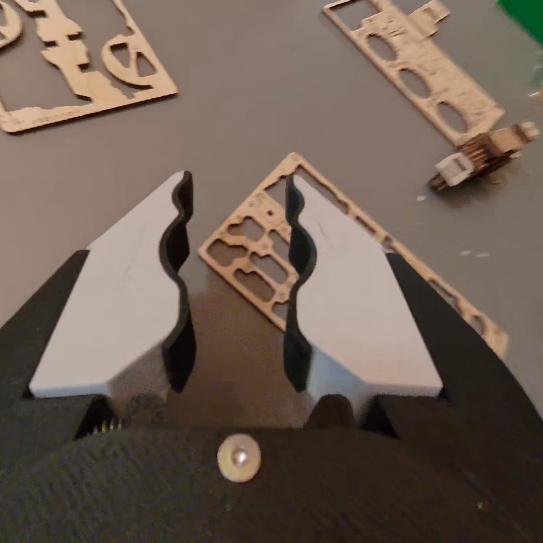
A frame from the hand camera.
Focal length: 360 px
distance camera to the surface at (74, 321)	74 mm
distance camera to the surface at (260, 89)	220 mm
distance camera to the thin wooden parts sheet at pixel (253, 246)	184 mm
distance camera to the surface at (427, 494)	54 mm
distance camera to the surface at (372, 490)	54 mm
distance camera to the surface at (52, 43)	168 mm
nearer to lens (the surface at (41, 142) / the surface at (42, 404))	The surface at (42, 404)
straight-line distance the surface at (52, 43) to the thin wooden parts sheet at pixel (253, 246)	154 mm
